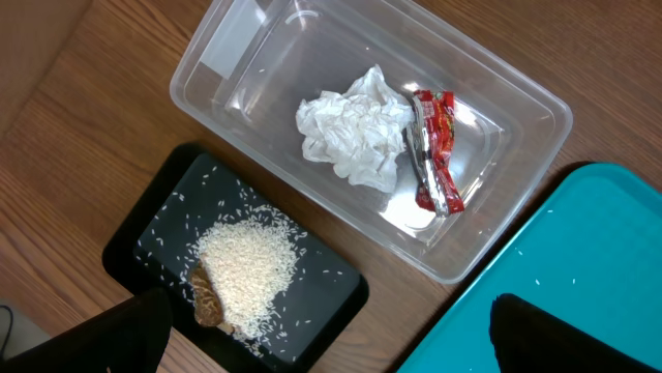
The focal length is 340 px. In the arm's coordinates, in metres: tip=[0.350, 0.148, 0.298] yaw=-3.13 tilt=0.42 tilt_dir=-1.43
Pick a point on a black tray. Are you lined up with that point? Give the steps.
Black tray: pixel (325, 296)
Spot straight below the gripper: (345, 216)
Offset right in the image ≈ -0.024 m
Offset up in the image ≈ -0.111 m
Image right, in the arm's axes = (cos(yaw), sin(yaw)) = (cos(-3.13), sin(-3.13)) = (-1.000, -0.012)
Image up, in the arm's axes = (-sin(yaw), cos(yaw)) = (0.012, -1.000)
Move = offset right × image right + offset up × image up = -0.024 × (-1.000, -0.012) + (-0.111) × (0.012, -1.000) = (0.023, 0.111) m
Target = tip + move = (0.350, 0.148) + (0.023, 0.111) = (0.373, 0.259) m
Distance to move = √(0.023² + 0.111²) = 0.113 m
Lined up (within 0.02 m)? 0.113 ≥ 0.02, so no
